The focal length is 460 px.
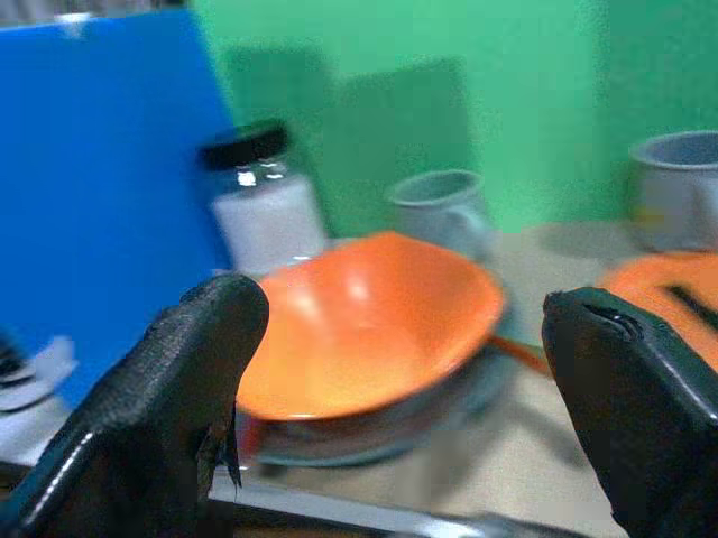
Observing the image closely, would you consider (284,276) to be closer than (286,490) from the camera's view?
No

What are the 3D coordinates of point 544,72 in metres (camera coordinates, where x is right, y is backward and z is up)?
(0.163, -0.408, 0.178)

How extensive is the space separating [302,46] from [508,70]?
0.21 m

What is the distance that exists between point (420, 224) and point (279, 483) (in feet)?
0.78

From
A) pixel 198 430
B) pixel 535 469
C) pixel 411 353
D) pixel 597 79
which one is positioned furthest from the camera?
pixel 597 79

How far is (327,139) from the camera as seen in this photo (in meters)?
0.51

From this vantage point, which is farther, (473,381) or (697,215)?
(697,215)

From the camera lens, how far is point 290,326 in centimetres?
36.0

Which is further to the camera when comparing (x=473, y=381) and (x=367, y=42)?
(x=367, y=42)

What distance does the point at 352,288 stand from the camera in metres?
0.38

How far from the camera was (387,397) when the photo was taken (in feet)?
0.76

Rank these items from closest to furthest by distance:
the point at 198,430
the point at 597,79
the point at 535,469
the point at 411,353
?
the point at 198,430
the point at 535,469
the point at 411,353
the point at 597,79

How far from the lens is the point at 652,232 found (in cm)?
37.5

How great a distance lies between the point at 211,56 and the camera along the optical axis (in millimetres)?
503

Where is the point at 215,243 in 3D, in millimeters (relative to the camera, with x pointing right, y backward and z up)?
(-165, -512, 30)

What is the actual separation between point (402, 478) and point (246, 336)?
0.20 metres

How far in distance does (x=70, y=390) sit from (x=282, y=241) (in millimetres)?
230

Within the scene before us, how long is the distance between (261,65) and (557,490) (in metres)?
0.47

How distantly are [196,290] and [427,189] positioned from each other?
1.288ft

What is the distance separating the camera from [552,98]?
41.6 centimetres

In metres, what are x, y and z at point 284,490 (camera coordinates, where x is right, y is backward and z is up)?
(-0.045, -0.264, -0.128)

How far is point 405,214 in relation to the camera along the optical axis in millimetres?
415

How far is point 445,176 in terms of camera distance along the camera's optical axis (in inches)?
17.90
